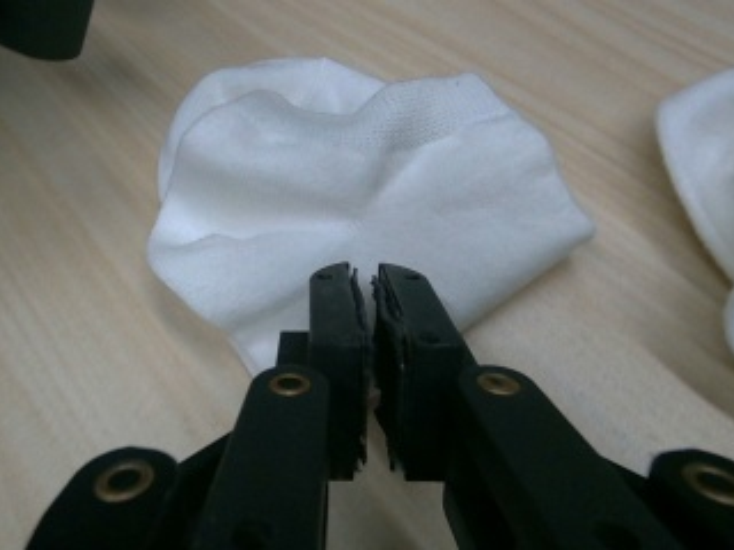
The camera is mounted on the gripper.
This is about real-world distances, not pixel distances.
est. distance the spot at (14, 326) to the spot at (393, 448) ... 10 cm
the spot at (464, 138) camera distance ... 10 cm
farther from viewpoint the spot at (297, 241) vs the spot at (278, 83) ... the spot at (278, 83)
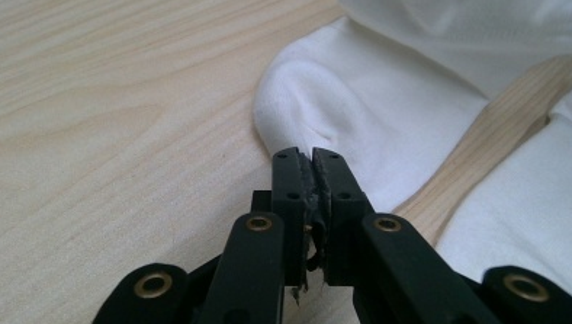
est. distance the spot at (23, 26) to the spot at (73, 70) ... 4 cm
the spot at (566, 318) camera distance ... 5 cm
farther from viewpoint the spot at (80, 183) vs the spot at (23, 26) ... the spot at (23, 26)
